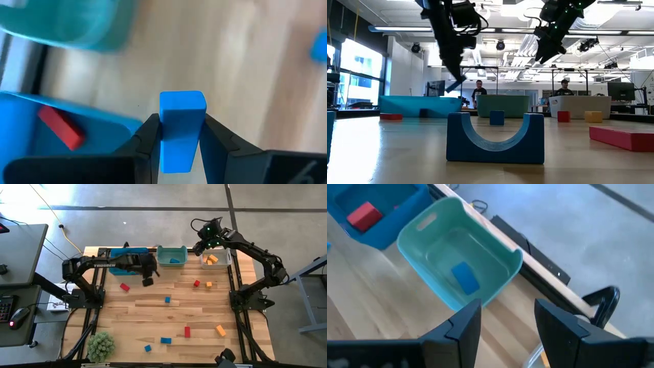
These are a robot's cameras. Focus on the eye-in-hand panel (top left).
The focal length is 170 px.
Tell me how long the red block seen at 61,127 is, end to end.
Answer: 78 millimetres.
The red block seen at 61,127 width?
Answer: 26 millimetres.
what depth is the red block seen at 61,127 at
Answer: 230 millimetres.
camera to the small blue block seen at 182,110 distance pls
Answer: 84 millimetres.
